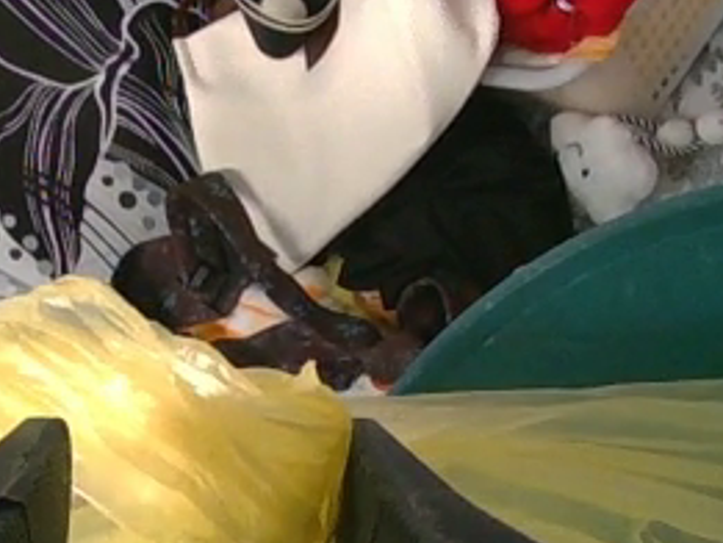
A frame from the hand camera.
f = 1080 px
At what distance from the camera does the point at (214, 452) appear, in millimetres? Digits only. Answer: 139
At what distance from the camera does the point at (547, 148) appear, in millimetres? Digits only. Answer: 723
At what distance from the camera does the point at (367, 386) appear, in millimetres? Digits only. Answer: 723
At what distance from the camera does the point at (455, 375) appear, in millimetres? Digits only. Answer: 362
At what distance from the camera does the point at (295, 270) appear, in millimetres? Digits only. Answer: 790
